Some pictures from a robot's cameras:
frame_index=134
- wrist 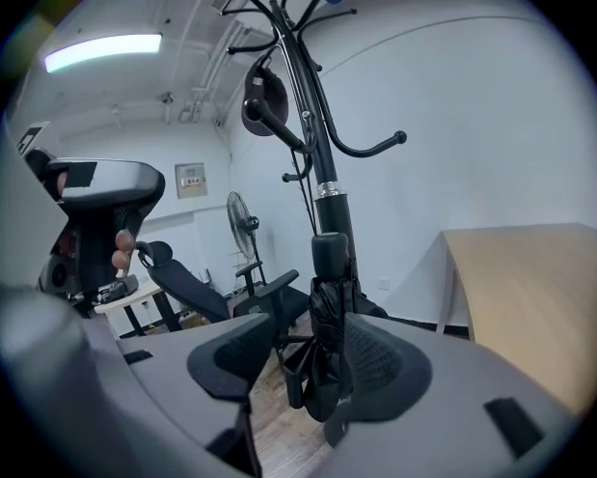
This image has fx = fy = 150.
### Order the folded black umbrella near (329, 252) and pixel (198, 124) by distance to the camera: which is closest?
the folded black umbrella near (329, 252)

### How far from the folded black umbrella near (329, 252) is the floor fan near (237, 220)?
1776 millimeters

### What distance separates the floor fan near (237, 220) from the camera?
1730 millimeters

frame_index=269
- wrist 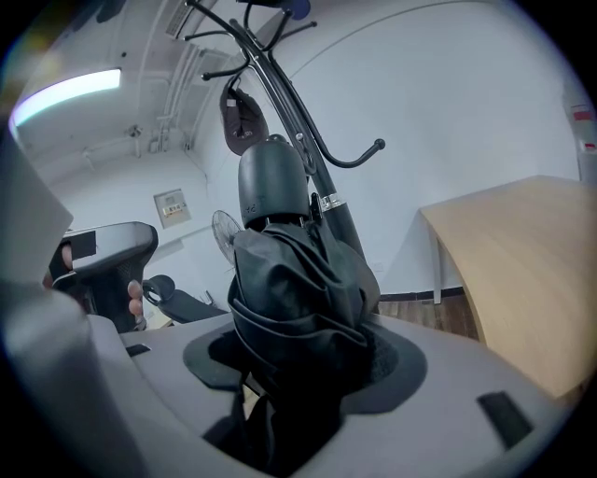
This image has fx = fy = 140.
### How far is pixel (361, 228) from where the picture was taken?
1060 millimeters

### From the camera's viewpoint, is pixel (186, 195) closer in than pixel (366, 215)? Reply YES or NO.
NO

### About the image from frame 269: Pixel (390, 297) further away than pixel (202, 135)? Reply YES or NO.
NO

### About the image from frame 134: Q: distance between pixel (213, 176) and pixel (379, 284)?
2762 millimeters

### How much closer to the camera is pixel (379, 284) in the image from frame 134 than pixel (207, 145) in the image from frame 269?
785 millimeters

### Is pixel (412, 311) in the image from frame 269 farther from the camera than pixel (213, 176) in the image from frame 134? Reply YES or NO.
NO

